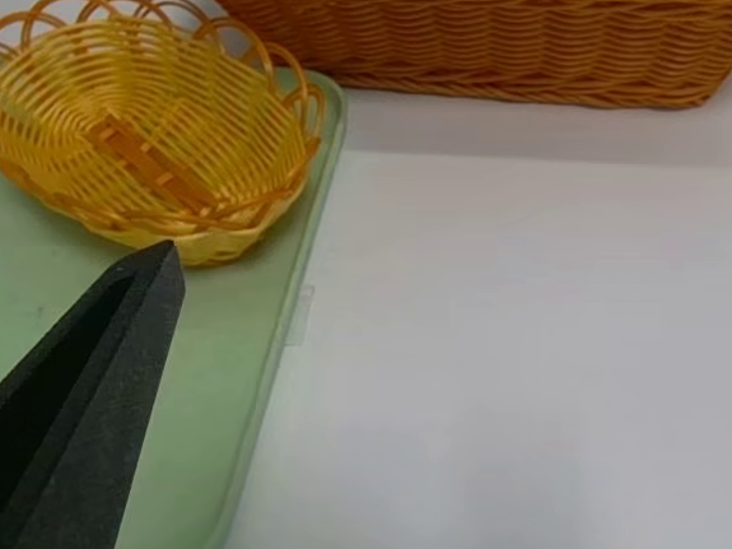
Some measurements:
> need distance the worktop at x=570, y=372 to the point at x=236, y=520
approx. 13.2 cm
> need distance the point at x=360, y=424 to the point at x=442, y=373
approx. 3.7 cm
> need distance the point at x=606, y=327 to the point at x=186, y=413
approx. 16.3 cm
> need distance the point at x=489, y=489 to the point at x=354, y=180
approx. 16.6 cm
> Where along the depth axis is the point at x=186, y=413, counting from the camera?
approx. 30.9 cm
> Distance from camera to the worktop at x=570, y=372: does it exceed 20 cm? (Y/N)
Y
